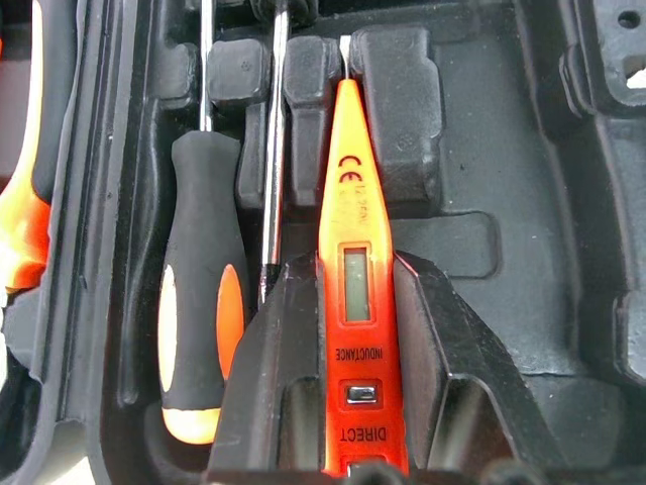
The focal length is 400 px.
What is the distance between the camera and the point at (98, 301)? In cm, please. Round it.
It's about 10 cm away.

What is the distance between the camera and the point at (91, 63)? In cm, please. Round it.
It's about 11 cm away.

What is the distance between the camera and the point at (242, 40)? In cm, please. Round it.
It's about 11 cm away.

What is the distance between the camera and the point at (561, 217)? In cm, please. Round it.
It's about 11 cm away.

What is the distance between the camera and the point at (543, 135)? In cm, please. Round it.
It's about 11 cm away.

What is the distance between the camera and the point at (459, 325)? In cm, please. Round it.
It's about 7 cm away.

